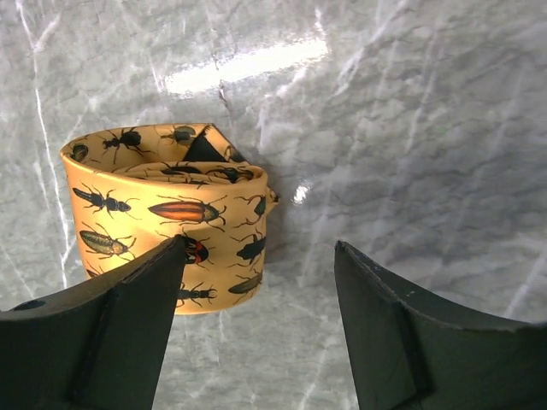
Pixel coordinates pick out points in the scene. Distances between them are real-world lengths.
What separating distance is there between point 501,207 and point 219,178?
132 mm

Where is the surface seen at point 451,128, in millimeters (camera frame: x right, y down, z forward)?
(79, -35, 146)

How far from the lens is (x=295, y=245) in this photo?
190 millimetres

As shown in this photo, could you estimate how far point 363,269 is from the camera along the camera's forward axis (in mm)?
107

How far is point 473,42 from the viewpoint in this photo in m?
0.13

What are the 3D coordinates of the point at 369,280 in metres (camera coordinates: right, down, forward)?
(0.028, 0.021, 0.097)

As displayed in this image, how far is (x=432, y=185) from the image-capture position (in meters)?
0.16

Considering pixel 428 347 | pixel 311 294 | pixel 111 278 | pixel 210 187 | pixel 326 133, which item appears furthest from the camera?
pixel 311 294

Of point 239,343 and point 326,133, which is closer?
point 326,133

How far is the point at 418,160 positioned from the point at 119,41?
6.48 inches

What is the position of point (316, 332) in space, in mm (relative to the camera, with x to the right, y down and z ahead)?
(28, 79, 209)

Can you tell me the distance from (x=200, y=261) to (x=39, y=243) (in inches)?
7.05

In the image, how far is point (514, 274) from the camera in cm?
16.1

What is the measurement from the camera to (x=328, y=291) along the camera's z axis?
0.20 meters

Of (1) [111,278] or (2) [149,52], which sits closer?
(1) [111,278]

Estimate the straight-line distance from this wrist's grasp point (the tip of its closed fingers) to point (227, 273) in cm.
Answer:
2.1

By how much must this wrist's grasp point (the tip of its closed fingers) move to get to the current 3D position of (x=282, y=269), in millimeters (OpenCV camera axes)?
(12, 19, 49)

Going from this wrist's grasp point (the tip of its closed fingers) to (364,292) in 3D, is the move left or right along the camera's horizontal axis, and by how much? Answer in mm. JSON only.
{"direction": "right", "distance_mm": 34}

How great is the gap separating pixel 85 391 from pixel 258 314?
149mm

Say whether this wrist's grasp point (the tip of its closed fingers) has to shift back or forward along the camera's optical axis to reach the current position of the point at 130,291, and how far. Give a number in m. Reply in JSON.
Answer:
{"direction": "back", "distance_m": 0.055}

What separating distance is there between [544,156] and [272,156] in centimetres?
12.1

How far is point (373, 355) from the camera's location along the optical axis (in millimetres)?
92

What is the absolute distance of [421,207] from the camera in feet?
0.53

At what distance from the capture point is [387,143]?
156mm

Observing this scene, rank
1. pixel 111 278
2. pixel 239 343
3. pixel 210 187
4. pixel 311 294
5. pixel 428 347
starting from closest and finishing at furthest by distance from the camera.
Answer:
pixel 428 347 → pixel 111 278 → pixel 210 187 → pixel 311 294 → pixel 239 343

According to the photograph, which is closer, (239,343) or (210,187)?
(210,187)

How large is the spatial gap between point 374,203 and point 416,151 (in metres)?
0.03
